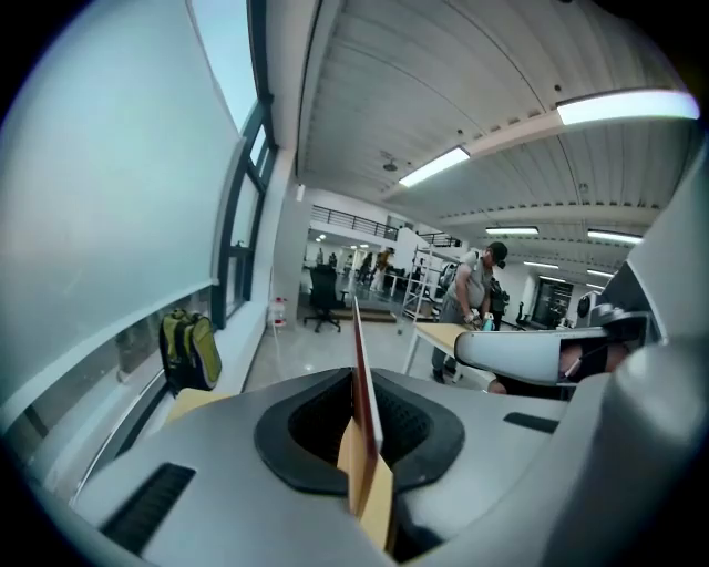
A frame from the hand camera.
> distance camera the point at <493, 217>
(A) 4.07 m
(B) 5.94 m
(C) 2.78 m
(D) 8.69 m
C
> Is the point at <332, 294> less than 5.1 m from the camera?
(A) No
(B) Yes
B
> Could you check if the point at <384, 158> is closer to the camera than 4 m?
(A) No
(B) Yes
B
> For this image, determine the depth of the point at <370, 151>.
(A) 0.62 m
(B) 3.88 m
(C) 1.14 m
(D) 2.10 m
D
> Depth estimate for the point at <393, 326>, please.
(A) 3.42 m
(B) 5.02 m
A
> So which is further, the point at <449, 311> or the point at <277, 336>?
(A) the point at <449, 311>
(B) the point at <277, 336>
B
